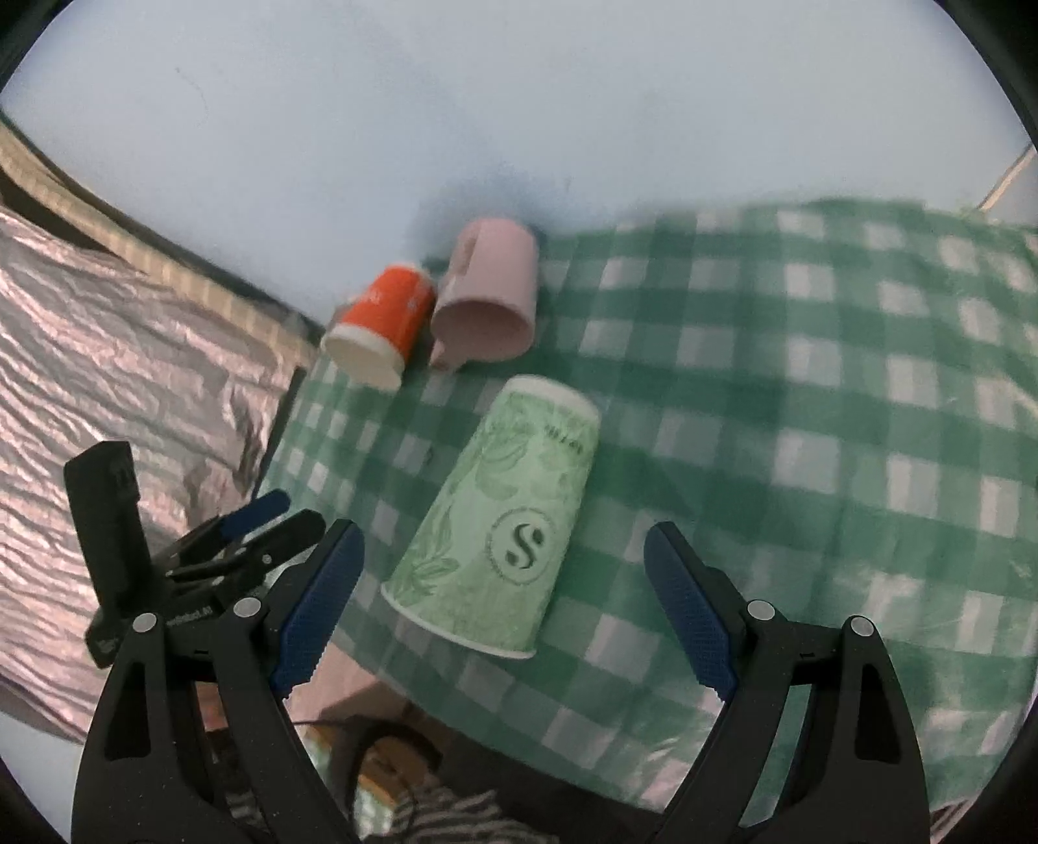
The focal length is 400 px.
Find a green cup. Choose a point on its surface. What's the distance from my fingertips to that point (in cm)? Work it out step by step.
Where the fingertips would meet: at (506, 534), depth ≈ 12.9 cm
Green cup: at (477, 572), depth ≈ 16.6 cm
Forward = object depth − fingertip depth = 16.6 − 12.9 = 3.7 cm
Right of the fingertips ≈ -1.2 cm
Down from the fingertips ≈ 2.8 cm
Straight-line distance = √(forward² + right² + down²) = √(3.7² + (-1.2)² + 2.8²) = 4.8 cm
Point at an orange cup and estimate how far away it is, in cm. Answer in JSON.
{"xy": [373, 335], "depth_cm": 31.7}
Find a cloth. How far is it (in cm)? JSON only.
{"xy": [812, 385], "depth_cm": 16.8}
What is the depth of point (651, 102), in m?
0.186
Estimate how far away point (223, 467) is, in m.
0.558
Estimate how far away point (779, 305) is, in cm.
19.4
